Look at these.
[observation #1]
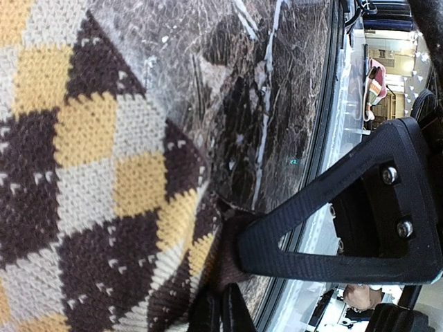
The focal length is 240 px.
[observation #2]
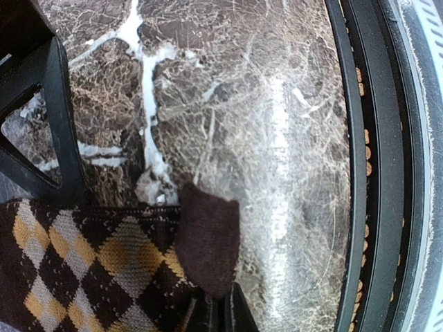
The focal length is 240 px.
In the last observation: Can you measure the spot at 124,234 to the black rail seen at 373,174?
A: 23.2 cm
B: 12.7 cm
B: 12.7 cm
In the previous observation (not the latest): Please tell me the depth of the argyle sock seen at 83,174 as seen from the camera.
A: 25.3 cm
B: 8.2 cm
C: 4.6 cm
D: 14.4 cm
C: 4.6 cm
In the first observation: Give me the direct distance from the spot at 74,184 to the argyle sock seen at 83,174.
0.3 cm
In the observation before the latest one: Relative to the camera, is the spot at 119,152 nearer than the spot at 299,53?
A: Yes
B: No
A: Yes
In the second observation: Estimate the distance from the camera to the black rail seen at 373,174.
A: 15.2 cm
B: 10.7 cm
B: 10.7 cm
